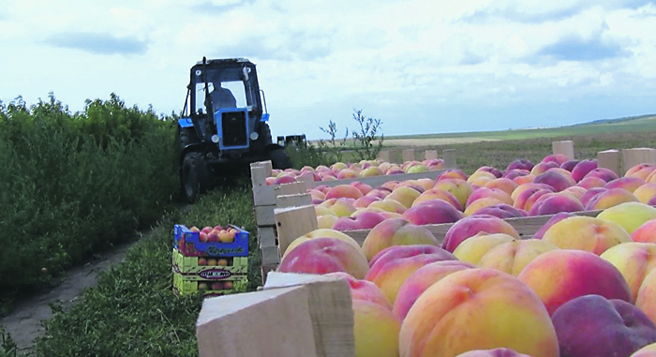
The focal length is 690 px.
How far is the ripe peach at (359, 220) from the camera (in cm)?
258.1
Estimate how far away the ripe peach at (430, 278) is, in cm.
139.2
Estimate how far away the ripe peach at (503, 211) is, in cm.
270.9
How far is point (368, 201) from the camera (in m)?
3.455
